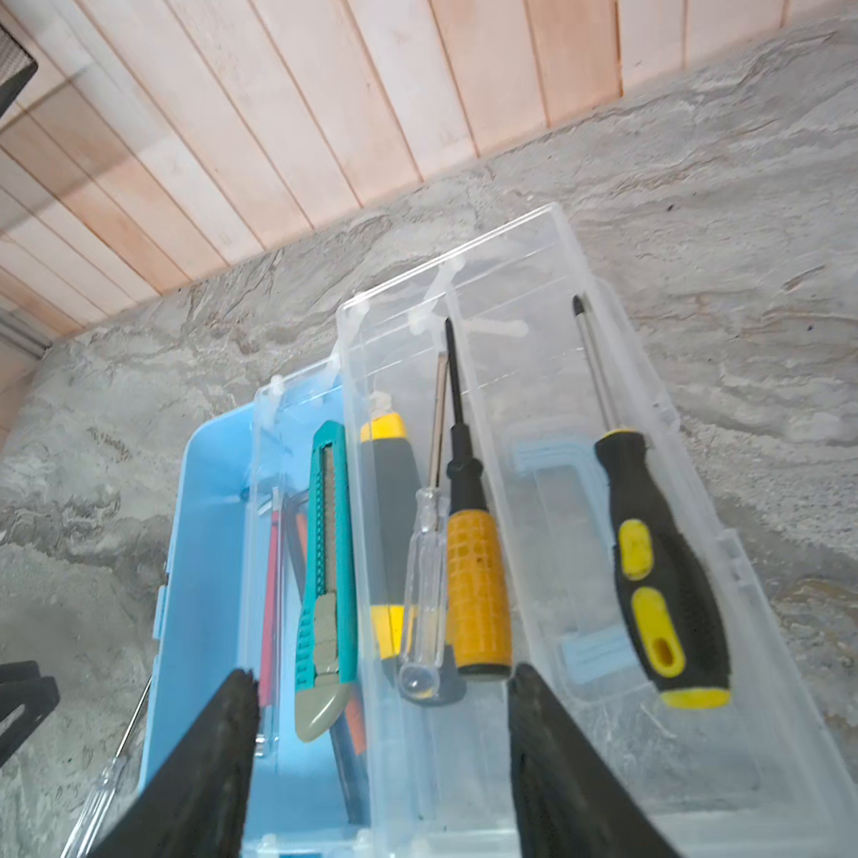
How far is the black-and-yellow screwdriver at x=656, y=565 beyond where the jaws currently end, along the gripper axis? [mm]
~51 mm

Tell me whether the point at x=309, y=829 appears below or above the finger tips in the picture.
Below

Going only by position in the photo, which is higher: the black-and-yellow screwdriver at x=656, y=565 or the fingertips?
The black-and-yellow screwdriver at x=656, y=565

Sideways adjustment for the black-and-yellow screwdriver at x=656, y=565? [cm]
Right: 8.9 cm

